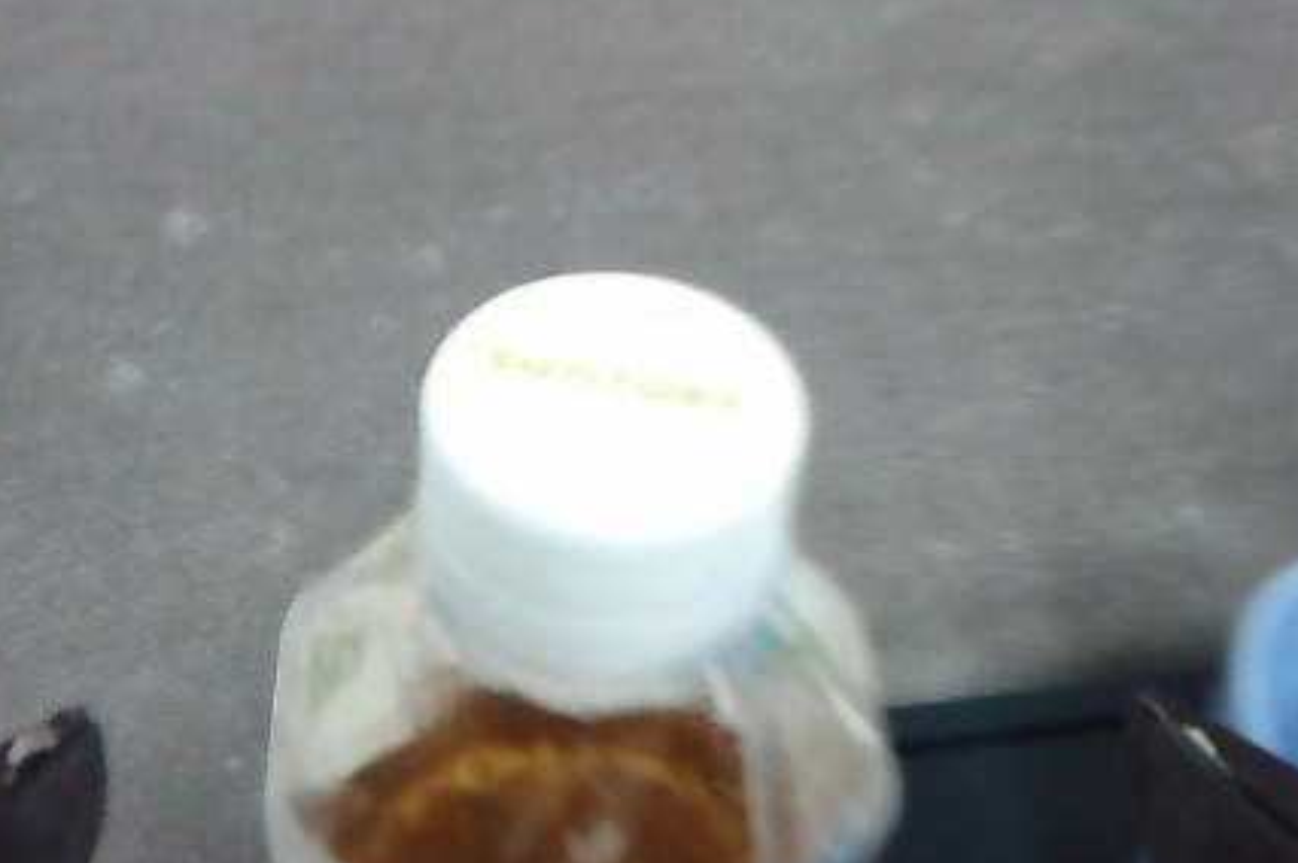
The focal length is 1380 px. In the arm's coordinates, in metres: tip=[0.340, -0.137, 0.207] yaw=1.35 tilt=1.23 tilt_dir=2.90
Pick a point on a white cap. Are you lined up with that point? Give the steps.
White cap: pixel (612, 420)
Going straight down, the gripper lands at: (629, 740)
Gap right in the picture ≈ -0.004 m
Gap up in the picture ≈ 0.002 m
Picture right, in the arm's axes = (cos(yaw), sin(yaw)) = (cos(1.35), sin(1.35)) = (0.219, 0.976)
Picture up, in the arm's axes = (-sin(yaw), cos(yaw)) = (-0.976, 0.219)
Move = gap right × picture right + gap up × picture up = -0.004 × (0.219, 0.976) + 0.002 × (-0.976, 0.219) = (-0.003, -0.003) m
New position = tip + move = (0.340, -0.137) + (-0.003, -0.003) = (0.337, -0.140) m
Length of the move = √((-0.003)² + (-0.003)²) = 0.004 m
Lined up (within 0.02 m)? 0.004 < 0.02, so yes
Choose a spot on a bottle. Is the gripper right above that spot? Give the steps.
Bottle: pixel (585, 788)
Going straight down, the gripper lands at: (629, 740)
Gap right in the picture ≈ -0.005 m
Gap up in the picture ≈ -0.007 m
Picture right, in the arm's axes = (cos(yaw), sin(yaw)) = (cos(1.35), sin(1.35)) = (0.219, 0.976)
Picture up, in the arm's axes = (-sin(yaw), cos(yaw)) = (-0.976, 0.219)
Move = gap right × picture right + gap up × picture up = -0.005 × (0.219, 0.976) + (-0.007) × (-0.976, 0.219) = (0.006, -0.006) m
New position = tip + move = (0.340, -0.137) + (0.006, -0.006) = (0.346, -0.143) m
Length of the move = √(0.006² + (-0.006)²) = 0.008 m
Lined up (within 0.02 m)? 0.008 < 0.02, so yes
